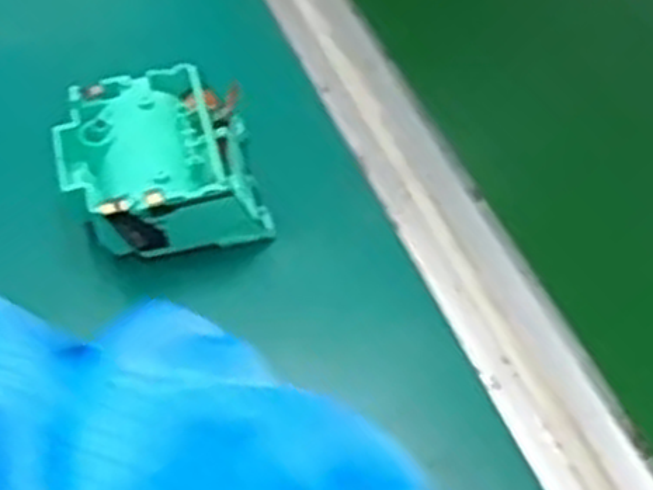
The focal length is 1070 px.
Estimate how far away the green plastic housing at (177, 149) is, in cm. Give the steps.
Edges: (57, 182), (245, 146)
True size ≈ 8.1 cm
Size in pixels = sqrt((245 - 57)^2 + (182 - 146)^2) = 191 px
Distance from the camera = focal length * true size / size in pixels = 1070 * 8.1 / 191 = 45.4 cm
